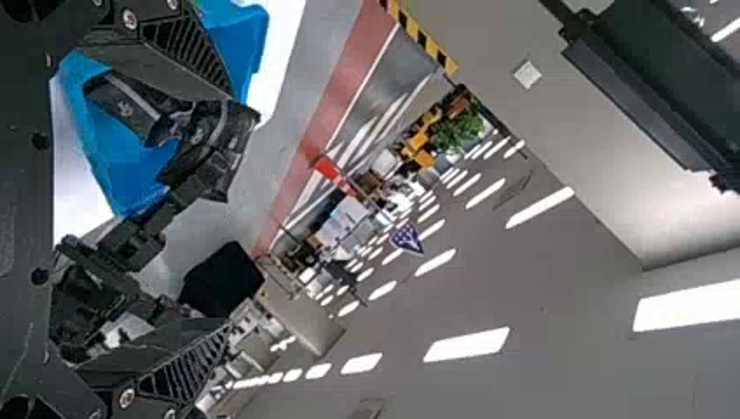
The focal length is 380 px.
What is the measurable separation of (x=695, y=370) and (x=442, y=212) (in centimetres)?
680.9

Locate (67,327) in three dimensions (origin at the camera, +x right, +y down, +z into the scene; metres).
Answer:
(-0.337, 0.133, 0.416)

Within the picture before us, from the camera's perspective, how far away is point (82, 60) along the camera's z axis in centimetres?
32.7

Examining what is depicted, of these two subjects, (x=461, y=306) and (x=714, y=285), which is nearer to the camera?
(x=714, y=285)

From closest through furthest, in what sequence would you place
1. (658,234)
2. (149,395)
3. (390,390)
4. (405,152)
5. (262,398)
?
(149,395) → (658,234) → (390,390) → (262,398) → (405,152)

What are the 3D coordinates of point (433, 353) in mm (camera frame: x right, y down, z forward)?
(667, 1536, 3974)

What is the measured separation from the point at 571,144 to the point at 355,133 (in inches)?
141.65

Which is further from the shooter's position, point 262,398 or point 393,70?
point 262,398

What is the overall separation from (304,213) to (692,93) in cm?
681.1

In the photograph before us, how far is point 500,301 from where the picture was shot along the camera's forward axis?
3.826 m

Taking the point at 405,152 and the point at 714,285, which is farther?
the point at 405,152

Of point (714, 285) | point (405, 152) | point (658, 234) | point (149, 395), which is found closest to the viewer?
point (149, 395)

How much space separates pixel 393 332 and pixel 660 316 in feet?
11.783

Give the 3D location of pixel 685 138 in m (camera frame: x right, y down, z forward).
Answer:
(1.128, -0.249, 1.341)

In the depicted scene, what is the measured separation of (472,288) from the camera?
4.550 meters

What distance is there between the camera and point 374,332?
19.287 ft

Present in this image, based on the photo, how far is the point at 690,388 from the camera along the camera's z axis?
5.802 feet

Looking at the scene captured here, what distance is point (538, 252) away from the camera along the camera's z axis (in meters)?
4.032

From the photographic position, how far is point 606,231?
11.085ft

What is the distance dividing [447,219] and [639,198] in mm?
5649

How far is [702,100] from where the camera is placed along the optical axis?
1.312 m

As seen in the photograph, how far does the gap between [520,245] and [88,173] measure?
450.8 centimetres

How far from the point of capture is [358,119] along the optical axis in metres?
5.107
